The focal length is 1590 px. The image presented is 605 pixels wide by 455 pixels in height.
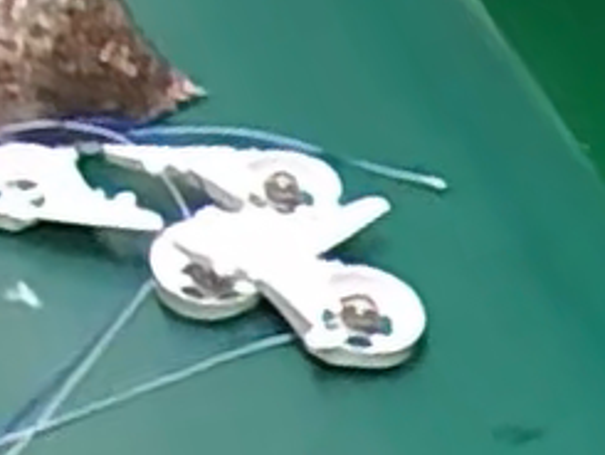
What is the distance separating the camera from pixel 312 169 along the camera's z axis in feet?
2.20

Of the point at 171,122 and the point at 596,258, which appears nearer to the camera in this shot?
the point at 596,258

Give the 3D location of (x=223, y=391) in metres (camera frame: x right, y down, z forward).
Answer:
(-0.030, 0.062, 0.597)

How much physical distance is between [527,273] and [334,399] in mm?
85

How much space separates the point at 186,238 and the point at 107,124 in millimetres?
78

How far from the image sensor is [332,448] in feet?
1.93

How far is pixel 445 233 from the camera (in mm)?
624

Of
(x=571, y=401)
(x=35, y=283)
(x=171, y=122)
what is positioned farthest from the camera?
(x=171, y=122)

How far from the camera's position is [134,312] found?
61.7 centimetres

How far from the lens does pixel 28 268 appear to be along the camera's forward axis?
641mm

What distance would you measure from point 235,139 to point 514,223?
136mm

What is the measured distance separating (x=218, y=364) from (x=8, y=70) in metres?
0.17

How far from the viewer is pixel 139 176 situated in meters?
0.66

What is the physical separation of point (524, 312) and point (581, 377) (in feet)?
0.10

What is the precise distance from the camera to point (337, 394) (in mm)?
596

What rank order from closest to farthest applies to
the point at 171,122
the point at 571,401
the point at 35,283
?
the point at 571,401 < the point at 35,283 < the point at 171,122

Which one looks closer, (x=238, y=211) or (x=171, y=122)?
(x=238, y=211)

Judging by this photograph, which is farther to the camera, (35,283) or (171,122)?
(171,122)

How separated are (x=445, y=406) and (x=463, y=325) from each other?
0.03 m

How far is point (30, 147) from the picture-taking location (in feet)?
2.21

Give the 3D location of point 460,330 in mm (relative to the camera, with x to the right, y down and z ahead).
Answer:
(58, 38, 598)

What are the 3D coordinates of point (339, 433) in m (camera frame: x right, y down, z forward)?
(0.013, 0.076, 0.591)

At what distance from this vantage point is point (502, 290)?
0.60 metres
